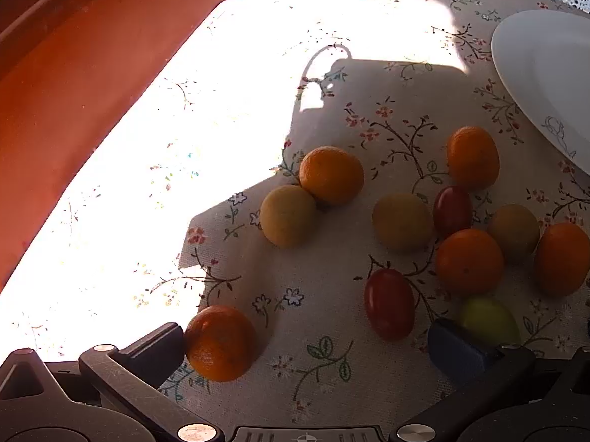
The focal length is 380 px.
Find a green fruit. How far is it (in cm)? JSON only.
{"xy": [483, 316], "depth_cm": 13.0}
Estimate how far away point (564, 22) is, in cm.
22.7
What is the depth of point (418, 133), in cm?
20.6
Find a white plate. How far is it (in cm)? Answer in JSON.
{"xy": [587, 85], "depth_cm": 20.3}
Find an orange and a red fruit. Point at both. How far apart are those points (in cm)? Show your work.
Orange: at (219, 339), depth: about 14.0 cm
Red fruit: at (389, 291), depth: about 14.9 cm
Offset across the image: about 7.0 cm
Depth offset = 14.9 - 14.0 = 0.9 cm
Distance = sqrt(offset across the image^2 + depth offset^2) = sqrt(7.0^2 + 0.9^2) = 7.1 cm
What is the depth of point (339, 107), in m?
0.225
